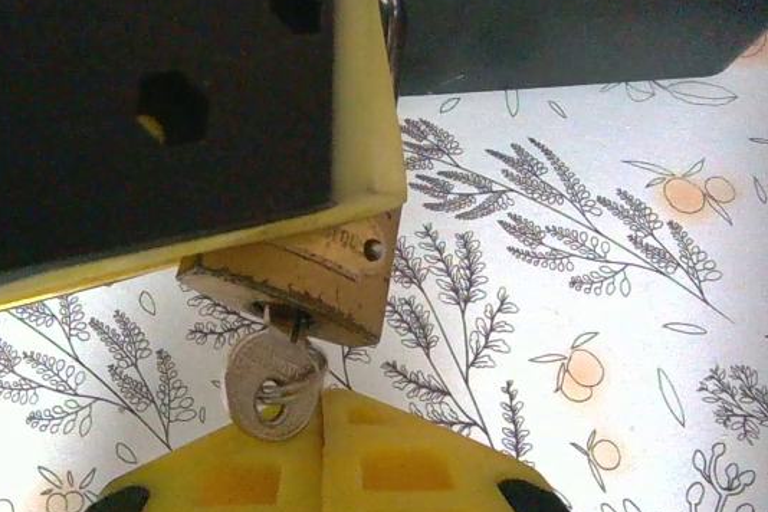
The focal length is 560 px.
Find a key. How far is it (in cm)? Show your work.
Location: (272, 371)
Edges: (250, 433), (290, 341)
Size in the image = sqrt((290 - 250)^2 + (433 - 341)^2) = 100 px
True size ≈ 1.3 cm
Distance from the camera = focal length * true size / size in the image = 560 * 1.3 / 100 = 7.3 cm
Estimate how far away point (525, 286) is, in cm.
15.1
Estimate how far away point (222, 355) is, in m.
0.144
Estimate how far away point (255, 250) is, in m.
0.072
